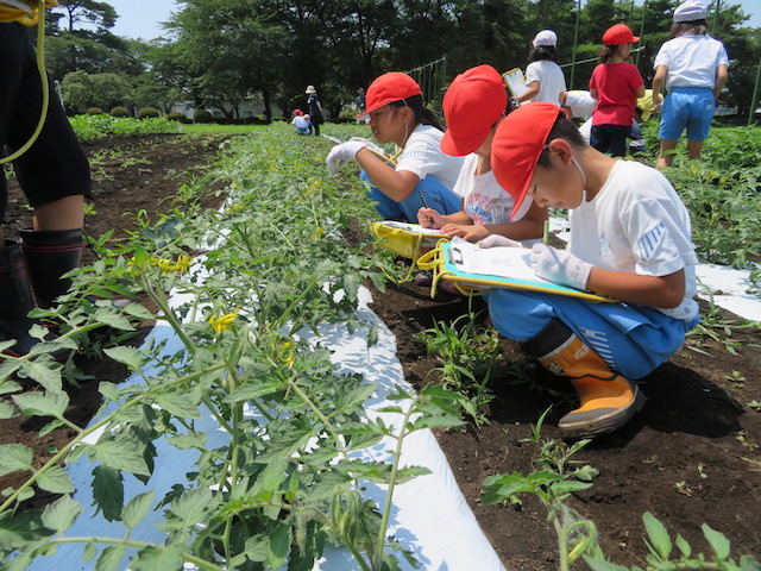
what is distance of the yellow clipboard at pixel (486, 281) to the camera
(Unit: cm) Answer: Approximately 118.9 centimetres.
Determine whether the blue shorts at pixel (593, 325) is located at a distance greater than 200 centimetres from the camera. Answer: Nope.
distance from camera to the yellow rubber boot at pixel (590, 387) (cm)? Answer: Approximately 119.1 centimetres.
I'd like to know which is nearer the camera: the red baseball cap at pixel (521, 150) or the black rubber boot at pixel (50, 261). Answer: The red baseball cap.
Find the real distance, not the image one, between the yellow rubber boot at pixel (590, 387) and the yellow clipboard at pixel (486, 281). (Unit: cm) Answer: Approximately 26.4 centimetres.
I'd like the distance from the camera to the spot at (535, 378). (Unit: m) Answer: Approximately 1.327 metres.
